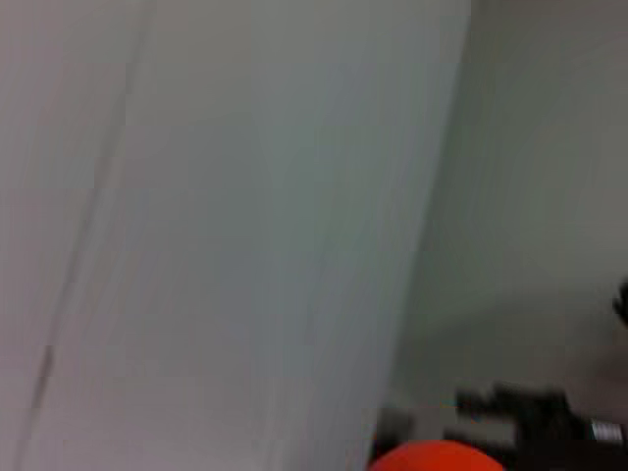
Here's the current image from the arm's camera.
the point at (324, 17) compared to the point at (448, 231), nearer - the point at (324, 17)
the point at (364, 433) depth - 105.5 cm
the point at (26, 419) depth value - 44.9 cm
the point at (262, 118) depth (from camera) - 61.3 cm
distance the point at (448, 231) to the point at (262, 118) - 64.4 cm
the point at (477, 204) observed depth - 114.8 cm
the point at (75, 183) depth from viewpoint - 43.6 cm
